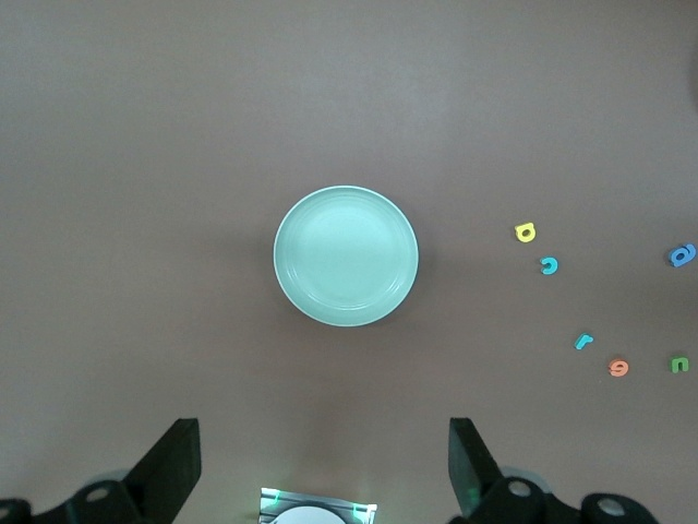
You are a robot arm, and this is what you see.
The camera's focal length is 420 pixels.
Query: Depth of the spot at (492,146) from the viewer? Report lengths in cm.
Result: 56.0
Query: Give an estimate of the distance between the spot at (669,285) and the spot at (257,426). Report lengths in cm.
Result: 65.2
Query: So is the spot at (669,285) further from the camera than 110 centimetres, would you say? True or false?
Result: False
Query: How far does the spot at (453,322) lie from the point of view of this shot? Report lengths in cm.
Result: 62.3
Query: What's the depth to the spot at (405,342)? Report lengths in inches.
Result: 25.0
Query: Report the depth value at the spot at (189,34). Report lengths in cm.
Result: 53.9
